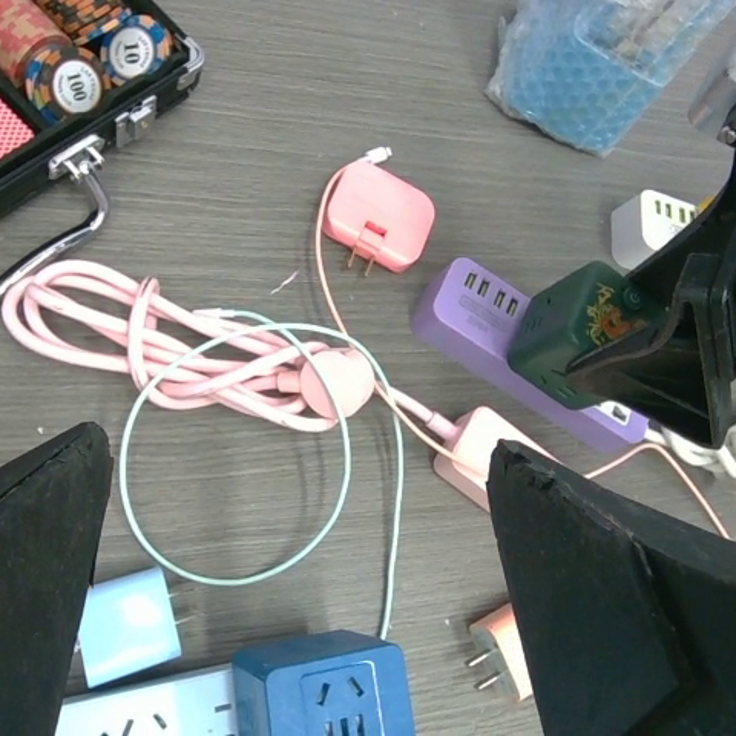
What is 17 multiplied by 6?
102
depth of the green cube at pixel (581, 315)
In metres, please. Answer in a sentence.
The green cube at pixel (581, 315) sits 0.344 m from the camera.
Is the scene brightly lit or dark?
Brightly lit
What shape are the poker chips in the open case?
Round discs
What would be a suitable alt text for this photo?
Chargers, cables and power strips lie scattered on a grey wood-grain surface between black gripper parts.
